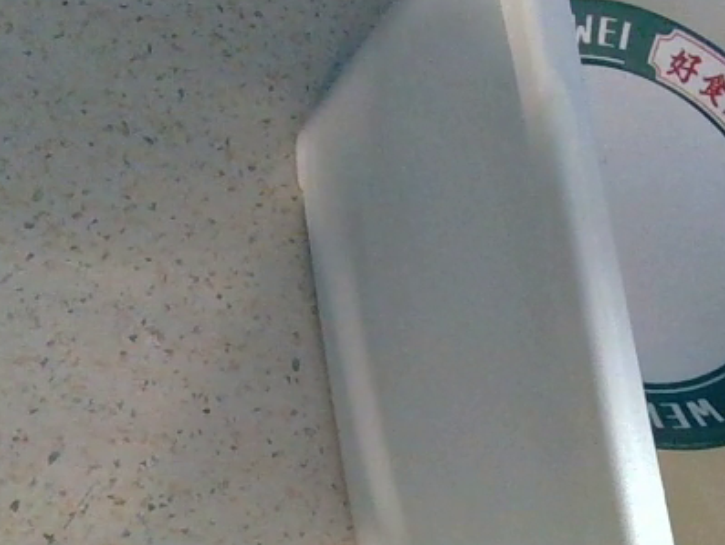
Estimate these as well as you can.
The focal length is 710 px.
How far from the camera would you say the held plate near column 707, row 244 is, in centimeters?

26.8 cm

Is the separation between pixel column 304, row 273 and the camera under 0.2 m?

no

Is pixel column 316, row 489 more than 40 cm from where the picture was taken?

no

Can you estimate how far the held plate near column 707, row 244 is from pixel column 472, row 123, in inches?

5.4 in

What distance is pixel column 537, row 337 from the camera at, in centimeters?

15.9 cm

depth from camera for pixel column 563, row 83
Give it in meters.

0.150 m

